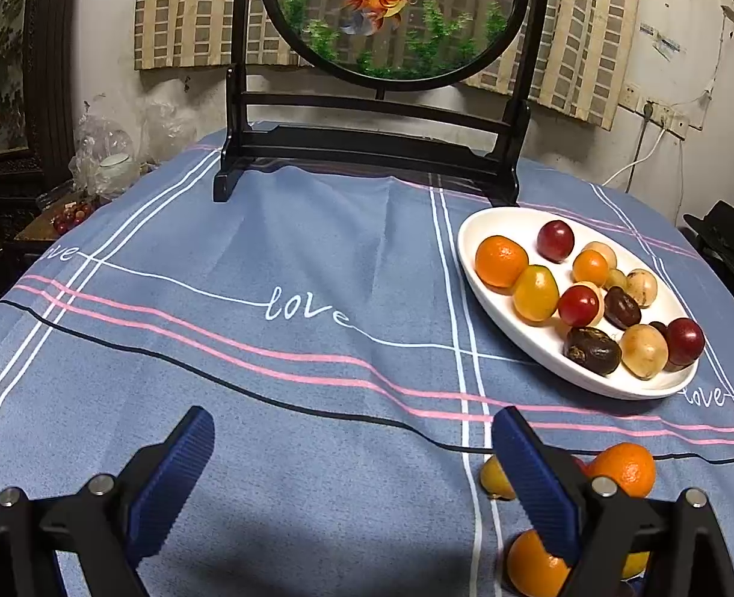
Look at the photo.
Camera-to-surface at (243,54) range (millimeters)?
345
Camera-to-surface at (70,95) range (millimeters)?
882
Camera-to-surface at (554,206) range (millimeters)?
457
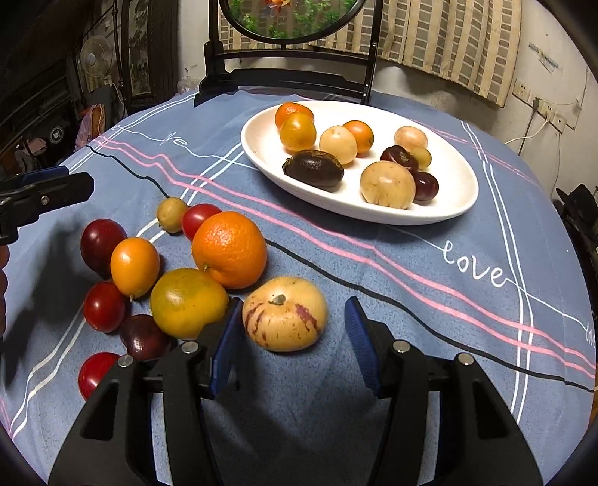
Camera-to-surface at (390,203) range (millimeters)?
159
Camera-to-surface at (161,148) range (millimeters)?
245
Camera-to-surface at (141,288) range (millimeters)?
118
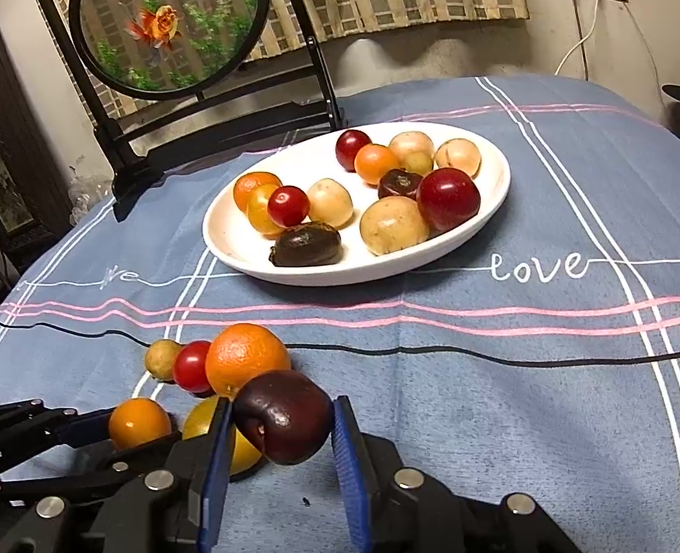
Camera-to-surface at (4,279) range (millimeters)?
1469
Camera-to-surface at (313,273) range (millimeters)?
210
Camera-to-surface at (228,172) range (millimeters)?
475
